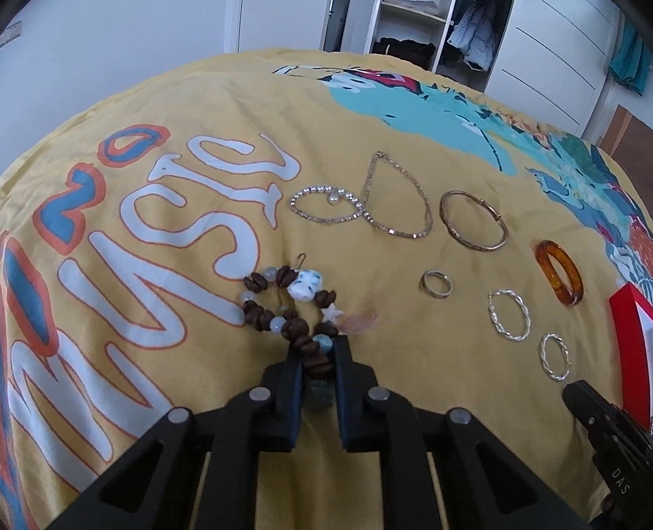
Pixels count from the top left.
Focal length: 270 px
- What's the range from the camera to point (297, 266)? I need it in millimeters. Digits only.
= 141
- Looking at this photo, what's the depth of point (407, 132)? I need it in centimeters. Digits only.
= 29
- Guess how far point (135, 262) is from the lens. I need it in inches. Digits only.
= 5
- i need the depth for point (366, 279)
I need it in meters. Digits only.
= 0.15
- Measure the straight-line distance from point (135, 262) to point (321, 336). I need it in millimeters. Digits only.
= 107
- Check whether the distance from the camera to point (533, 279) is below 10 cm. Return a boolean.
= false
